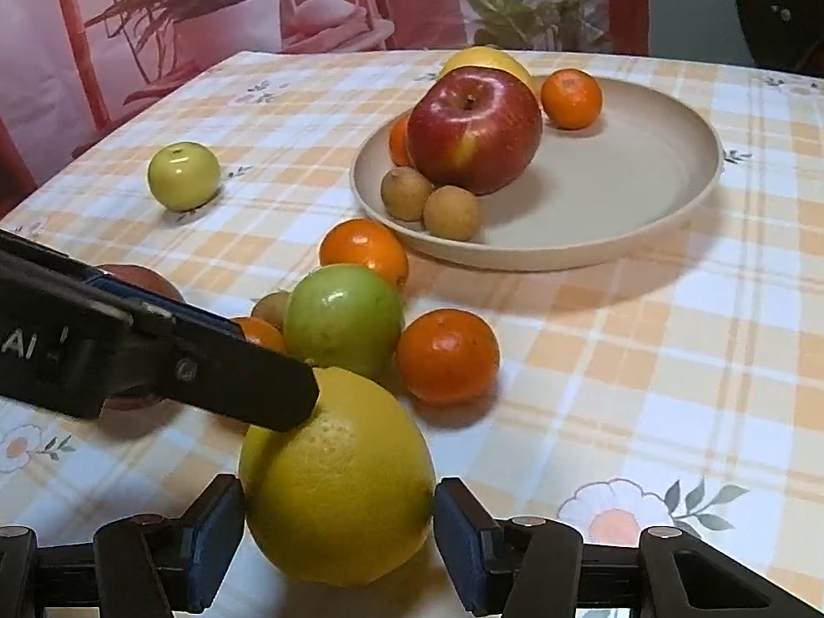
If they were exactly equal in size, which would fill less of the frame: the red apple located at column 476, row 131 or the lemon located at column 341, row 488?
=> The red apple.
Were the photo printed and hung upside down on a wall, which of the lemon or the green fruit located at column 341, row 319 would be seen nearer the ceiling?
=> The lemon.
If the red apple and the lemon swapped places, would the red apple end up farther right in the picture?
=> No.
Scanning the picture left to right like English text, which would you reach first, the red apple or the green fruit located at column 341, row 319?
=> The green fruit.
